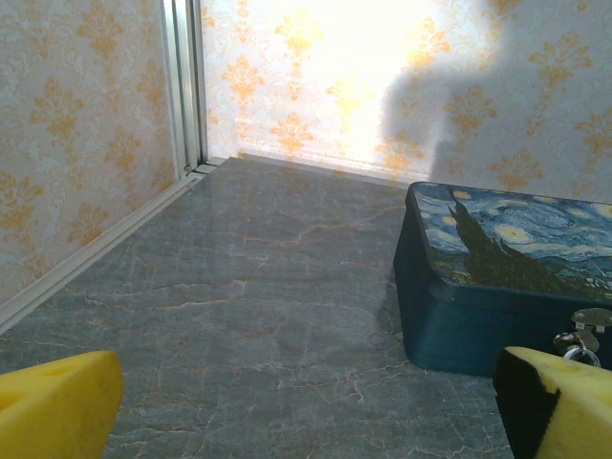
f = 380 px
How far off is the surface at column 364, row 215 from whoever took this picture?
1. 40.6 centimeters
2. 20.3 centimeters
3. 10.1 centimeters
1. 40.6 centimeters
How far off is the tin at column 497, row 287 from whoever took this picture?
1. 40.4 centimeters
2. 9.7 centimeters
3. 4.7 centimeters
4. 19.8 centimeters
4. 19.8 centimeters
How far off is the surface at column 440, row 26 from whoever took this picture?
1. 7.9 centimeters
2. 23.5 centimeters
3. 40.5 centimeters
4. 13.6 centimeters
3. 40.5 centimeters
How far off is the surface at column 361, row 279 from whoever took this picture?
1. 31.3 centimeters
2. 7.0 centimeters
3. 14.8 centimeters
1. 31.3 centimeters
How far off is the surface at column 520, row 433 from whoever took this picture?
1. 35.1 centimeters
2. 4.0 centimeters
3. 17.1 centimeters
4. 8.3 centimeters
4. 8.3 centimeters
How far off is the surface at column 316, row 336 from whoever took this picture?
1. 25.7 centimeters
2. 39.9 centimeters
1. 25.7 centimeters
